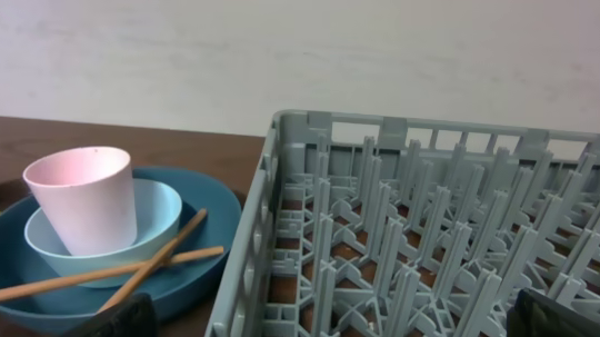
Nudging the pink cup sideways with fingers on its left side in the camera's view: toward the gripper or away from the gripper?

toward the gripper

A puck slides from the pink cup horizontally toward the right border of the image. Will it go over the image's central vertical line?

yes

